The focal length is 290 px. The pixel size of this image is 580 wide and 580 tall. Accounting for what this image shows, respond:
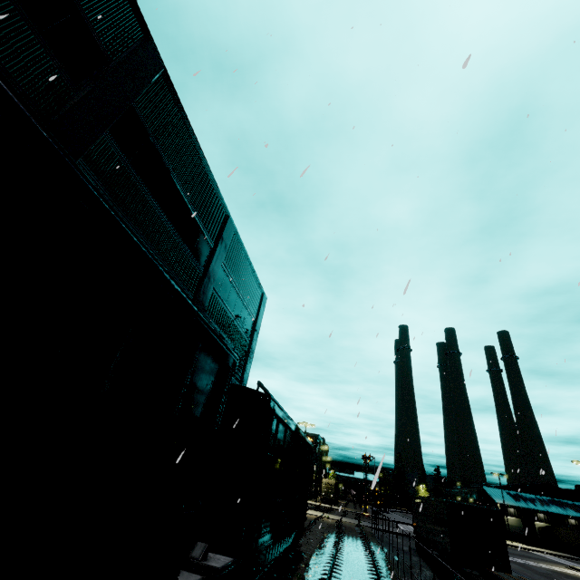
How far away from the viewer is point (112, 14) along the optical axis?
8727 millimetres

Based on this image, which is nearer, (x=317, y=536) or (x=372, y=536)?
(x=317, y=536)

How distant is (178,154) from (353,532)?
32.3m

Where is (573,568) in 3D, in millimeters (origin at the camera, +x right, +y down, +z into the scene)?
(30502, 30014, 31234)

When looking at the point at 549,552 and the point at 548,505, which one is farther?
the point at 548,505

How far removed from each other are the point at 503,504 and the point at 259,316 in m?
63.9

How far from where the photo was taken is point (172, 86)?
1117cm

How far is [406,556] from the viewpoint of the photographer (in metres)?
21.6

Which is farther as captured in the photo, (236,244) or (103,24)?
(236,244)

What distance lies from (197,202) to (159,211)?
2820 mm

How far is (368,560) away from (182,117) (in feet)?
79.3

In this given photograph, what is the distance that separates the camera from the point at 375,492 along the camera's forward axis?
38531 millimetres

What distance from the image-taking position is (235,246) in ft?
58.4

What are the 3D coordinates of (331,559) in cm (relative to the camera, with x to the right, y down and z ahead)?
(208, 1360, 1463)

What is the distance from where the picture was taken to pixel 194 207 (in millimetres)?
13328

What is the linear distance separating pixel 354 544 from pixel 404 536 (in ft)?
56.4

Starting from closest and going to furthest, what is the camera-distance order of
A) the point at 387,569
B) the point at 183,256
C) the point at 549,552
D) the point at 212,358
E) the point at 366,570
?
the point at 212,358 < the point at 183,256 < the point at 366,570 < the point at 387,569 < the point at 549,552

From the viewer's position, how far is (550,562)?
113 ft

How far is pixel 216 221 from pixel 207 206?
3.66ft

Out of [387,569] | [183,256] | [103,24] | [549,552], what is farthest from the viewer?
[549,552]

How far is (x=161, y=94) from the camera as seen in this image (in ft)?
35.9

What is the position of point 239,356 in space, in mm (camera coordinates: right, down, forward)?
(-3312, 4386, 19094)

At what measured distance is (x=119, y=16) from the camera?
895cm
